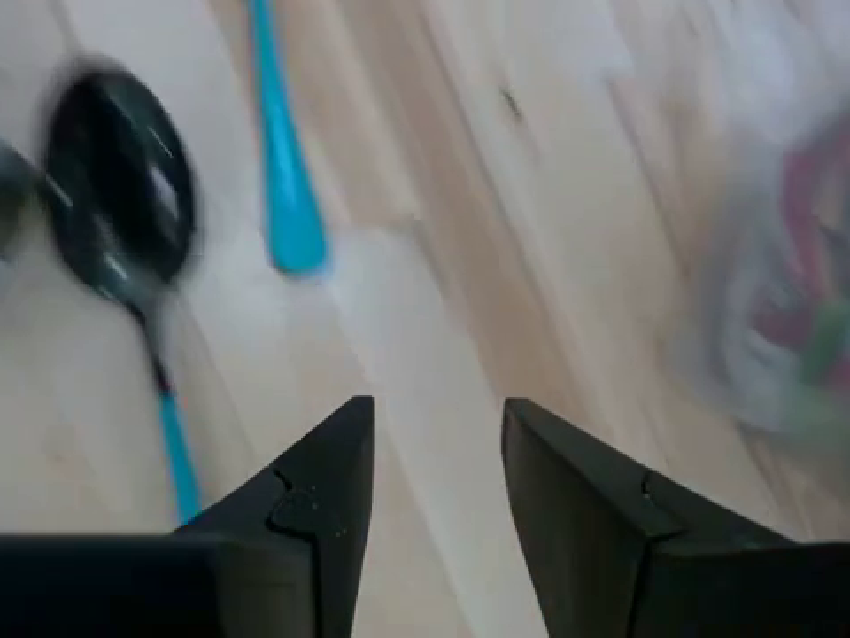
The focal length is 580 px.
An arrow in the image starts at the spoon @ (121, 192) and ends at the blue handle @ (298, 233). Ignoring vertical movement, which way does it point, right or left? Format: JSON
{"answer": "right"}
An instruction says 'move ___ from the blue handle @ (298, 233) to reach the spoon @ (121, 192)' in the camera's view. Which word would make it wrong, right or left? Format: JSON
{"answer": "right"}
